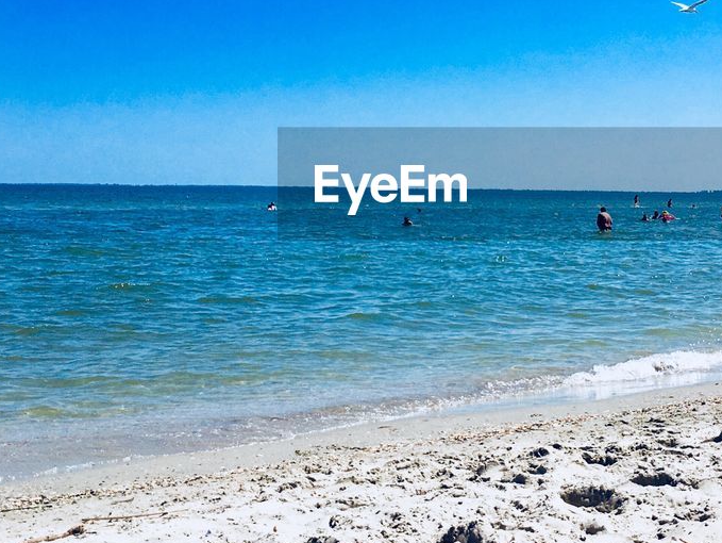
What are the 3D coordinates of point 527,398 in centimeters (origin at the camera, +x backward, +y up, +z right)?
(-1003, -153, 202)

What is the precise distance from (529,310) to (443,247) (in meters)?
17.1

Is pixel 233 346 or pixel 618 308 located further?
pixel 618 308

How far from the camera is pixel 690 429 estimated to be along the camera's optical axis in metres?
7.17

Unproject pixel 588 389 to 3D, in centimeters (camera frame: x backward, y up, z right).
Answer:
(-1042, -149, 288)

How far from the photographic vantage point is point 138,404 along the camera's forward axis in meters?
9.96

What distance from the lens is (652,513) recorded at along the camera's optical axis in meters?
5.05

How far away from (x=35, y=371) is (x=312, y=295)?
745 cm

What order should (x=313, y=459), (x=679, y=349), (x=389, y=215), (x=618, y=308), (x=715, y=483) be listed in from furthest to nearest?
(x=389, y=215), (x=618, y=308), (x=679, y=349), (x=313, y=459), (x=715, y=483)

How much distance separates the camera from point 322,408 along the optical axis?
9743mm

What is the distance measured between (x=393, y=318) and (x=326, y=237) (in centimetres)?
2435

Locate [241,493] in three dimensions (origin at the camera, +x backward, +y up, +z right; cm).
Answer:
(-635, -157, -82)

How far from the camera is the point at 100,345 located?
1301cm

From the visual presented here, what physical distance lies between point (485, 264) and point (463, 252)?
5.00 metres

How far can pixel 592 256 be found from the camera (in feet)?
91.0

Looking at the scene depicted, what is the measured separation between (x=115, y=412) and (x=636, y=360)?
273 inches

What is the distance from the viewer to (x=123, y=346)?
42.4 feet

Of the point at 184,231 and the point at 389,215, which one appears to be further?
the point at 389,215

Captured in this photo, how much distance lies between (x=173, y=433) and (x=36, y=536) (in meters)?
3.15

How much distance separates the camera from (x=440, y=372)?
1135 cm

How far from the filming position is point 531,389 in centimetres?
1046

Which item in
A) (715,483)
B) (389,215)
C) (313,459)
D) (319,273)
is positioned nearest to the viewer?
(715,483)
